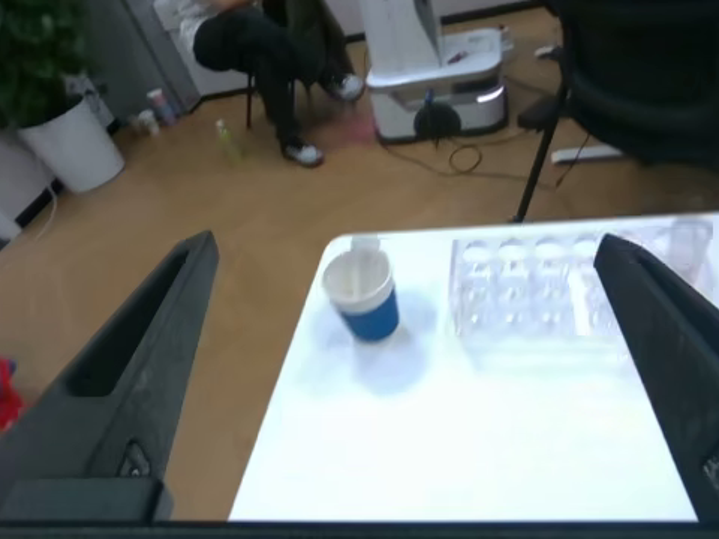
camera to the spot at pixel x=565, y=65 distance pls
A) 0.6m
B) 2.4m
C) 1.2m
C) 1.2m
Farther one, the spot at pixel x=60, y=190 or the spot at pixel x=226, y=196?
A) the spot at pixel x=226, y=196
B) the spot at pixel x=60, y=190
B) the spot at pixel x=60, y=190
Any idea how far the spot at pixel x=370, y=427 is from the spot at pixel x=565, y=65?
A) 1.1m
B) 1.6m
A) 1.1m
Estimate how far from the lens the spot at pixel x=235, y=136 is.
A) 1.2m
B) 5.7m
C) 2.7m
C) 2.7m
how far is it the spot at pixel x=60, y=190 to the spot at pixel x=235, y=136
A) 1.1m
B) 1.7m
A) 1.1m
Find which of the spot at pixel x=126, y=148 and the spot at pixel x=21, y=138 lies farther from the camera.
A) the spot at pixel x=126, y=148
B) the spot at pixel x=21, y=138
A) the spot at pixel x=126, y=148
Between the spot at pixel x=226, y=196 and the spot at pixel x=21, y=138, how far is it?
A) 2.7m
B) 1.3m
B) 1.3m
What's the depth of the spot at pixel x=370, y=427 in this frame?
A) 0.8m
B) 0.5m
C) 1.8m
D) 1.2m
B) 0.5m
